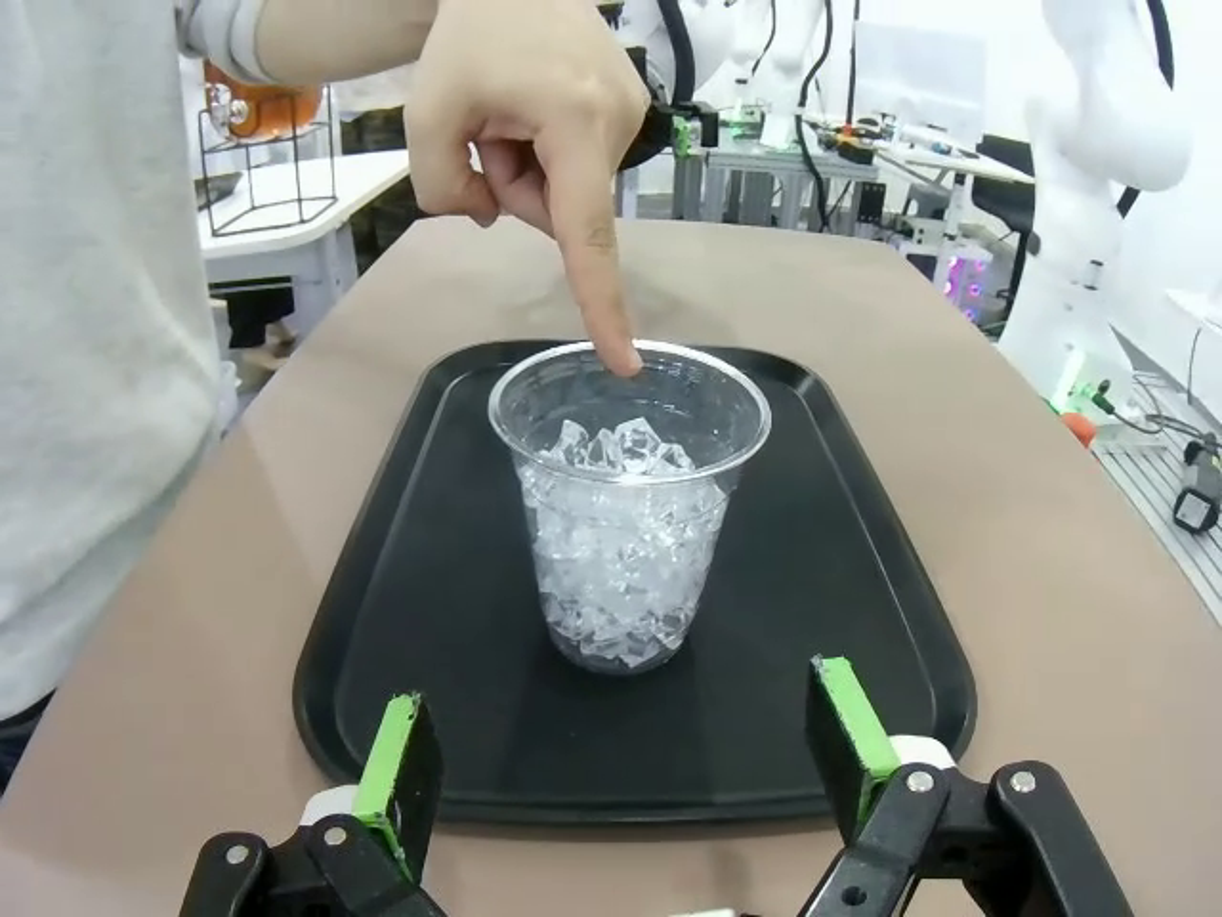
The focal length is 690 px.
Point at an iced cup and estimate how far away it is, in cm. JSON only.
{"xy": [625, 507], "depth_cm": 20.8}
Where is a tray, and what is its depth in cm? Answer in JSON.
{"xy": [430, 602], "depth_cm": 29.2}
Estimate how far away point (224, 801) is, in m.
0.204
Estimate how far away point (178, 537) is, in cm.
31.6
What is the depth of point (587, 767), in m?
0.232
